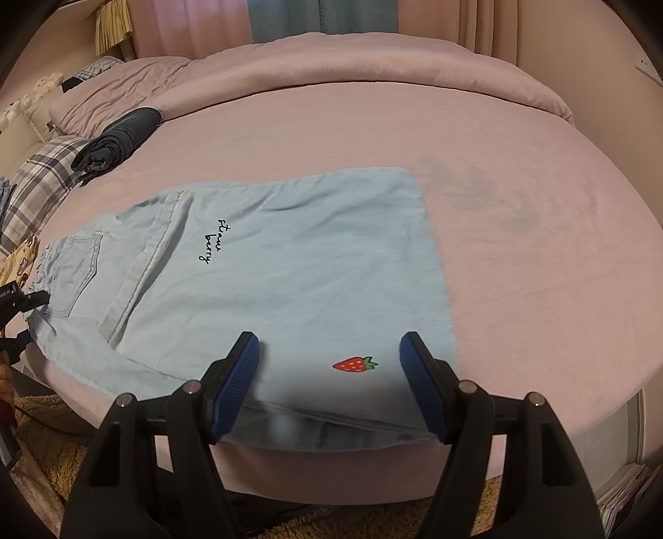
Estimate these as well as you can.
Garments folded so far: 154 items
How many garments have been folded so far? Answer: So far, 154 items have been folded.
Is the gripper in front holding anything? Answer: No, its jaws are open with nothing gripped between them.
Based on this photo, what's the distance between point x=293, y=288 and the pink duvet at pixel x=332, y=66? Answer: About 55.2 cm.
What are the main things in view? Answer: bed, folded denim, rolled dark cloth, plaid fabric, curtains
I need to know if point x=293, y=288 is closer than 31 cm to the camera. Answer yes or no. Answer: Yes.
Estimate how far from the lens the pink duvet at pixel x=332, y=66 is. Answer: About 43.5 cm.
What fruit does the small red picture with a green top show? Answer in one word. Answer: Strawberry
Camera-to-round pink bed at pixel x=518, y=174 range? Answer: About 21.7 cm.
